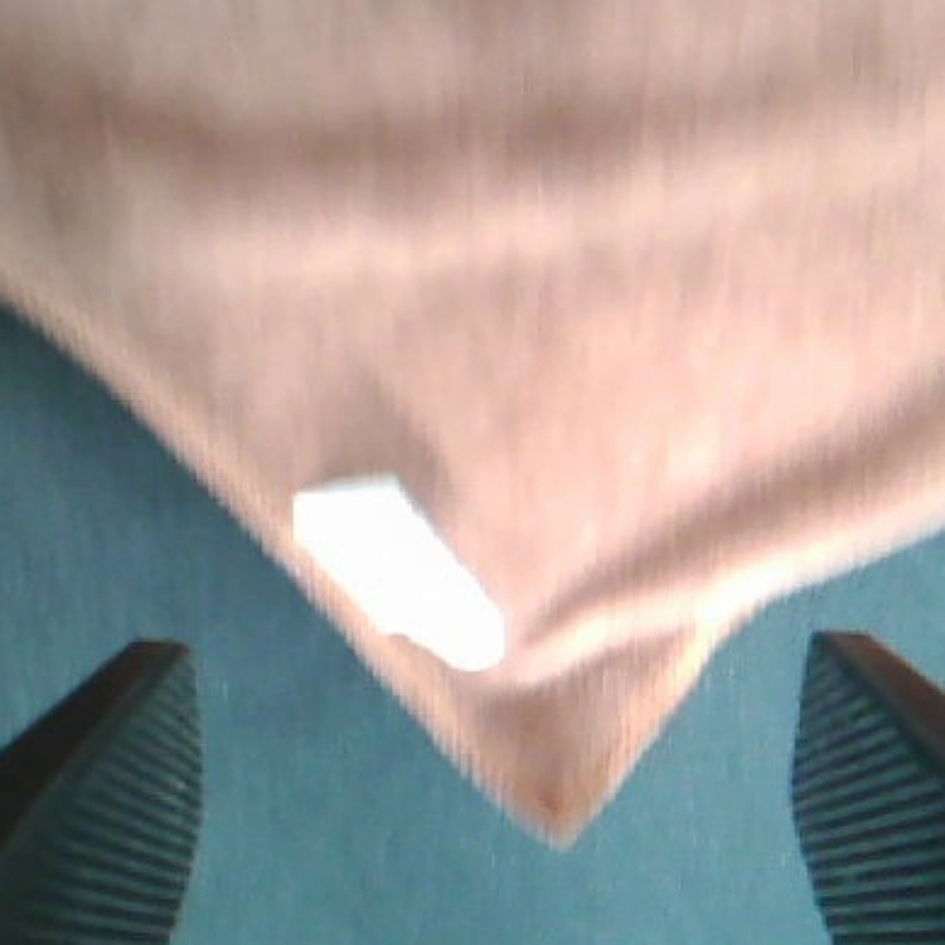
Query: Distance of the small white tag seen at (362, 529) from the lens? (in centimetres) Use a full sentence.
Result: The estimated depth of the small white tag seen at (362, 529) from the camera is 20.2 centimetres.
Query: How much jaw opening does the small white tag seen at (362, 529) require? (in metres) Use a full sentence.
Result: The small white tag seen at (362, 529) is approximately 0.018 metres in width.
